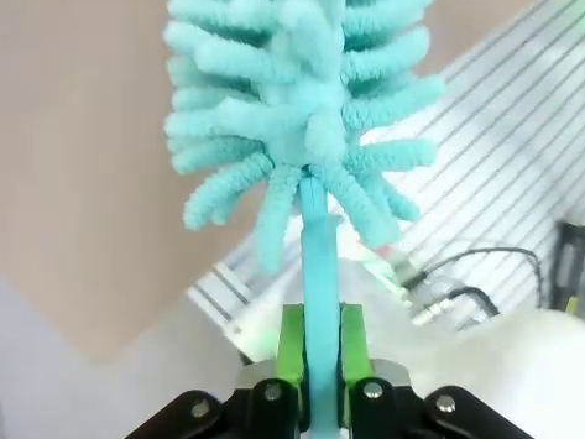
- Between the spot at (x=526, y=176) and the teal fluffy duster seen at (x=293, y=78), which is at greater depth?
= spot at (x=526, y=176)
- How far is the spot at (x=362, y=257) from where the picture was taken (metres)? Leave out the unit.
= 0.564
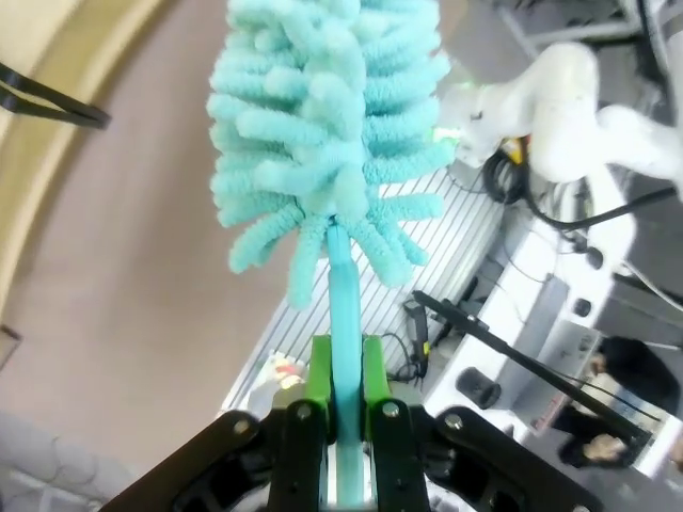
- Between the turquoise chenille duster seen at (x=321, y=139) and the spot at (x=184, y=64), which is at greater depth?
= spot at (x=184, y=64)
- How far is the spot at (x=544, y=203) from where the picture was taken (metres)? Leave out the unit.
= 0.954
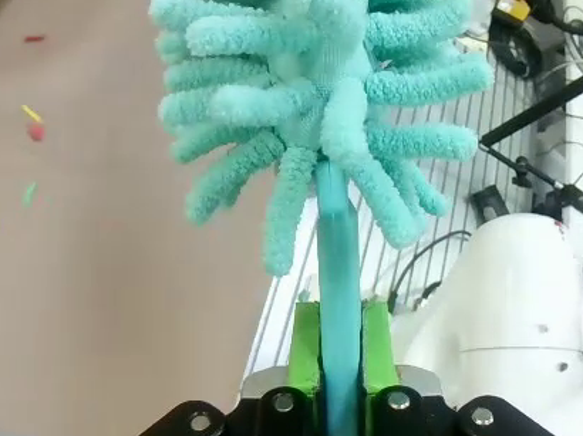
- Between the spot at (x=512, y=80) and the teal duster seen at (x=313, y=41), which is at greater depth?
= spot at (x=512, y=80)
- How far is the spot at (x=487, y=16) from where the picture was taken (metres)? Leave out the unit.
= 1.009
